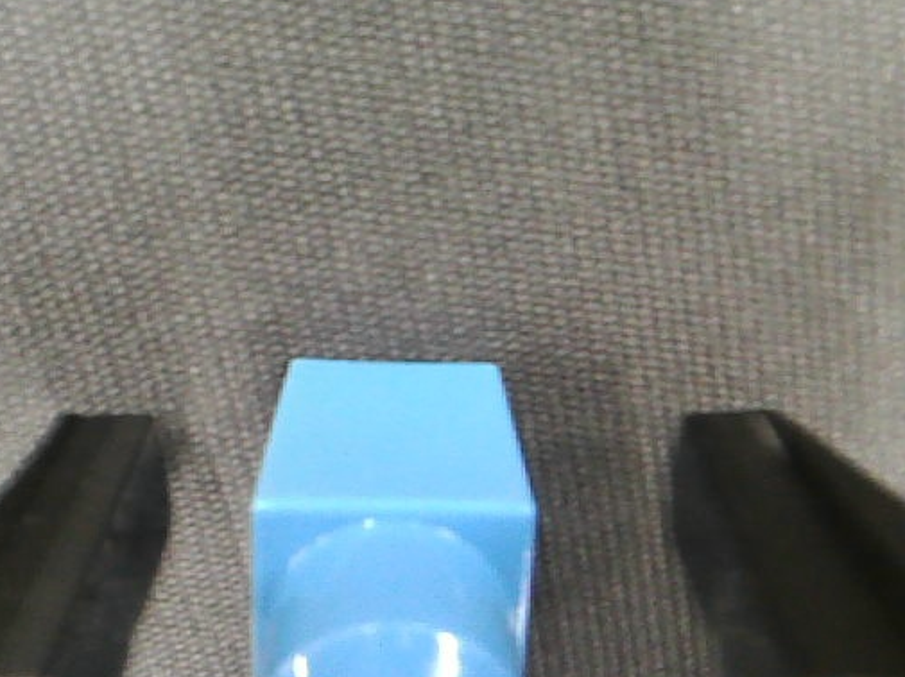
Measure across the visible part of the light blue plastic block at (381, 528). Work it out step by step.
True span ≈ 3.1 cm
Opposite edges: (253, 528), (534, 528)
Span in the image = 534 - 253 = 281 px
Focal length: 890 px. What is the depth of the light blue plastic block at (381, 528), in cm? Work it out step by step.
Distance = focal length * true span / span in the image = 890 * 3.1 / 281 = 9.8 cm
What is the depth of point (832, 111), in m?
0.120
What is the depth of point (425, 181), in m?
0.122
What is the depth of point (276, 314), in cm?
12.8
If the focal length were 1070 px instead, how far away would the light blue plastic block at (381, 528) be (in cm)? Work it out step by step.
Distance = focal length * true span / span in the image = 1070 * 3.1 / 281 = 11.8 cm
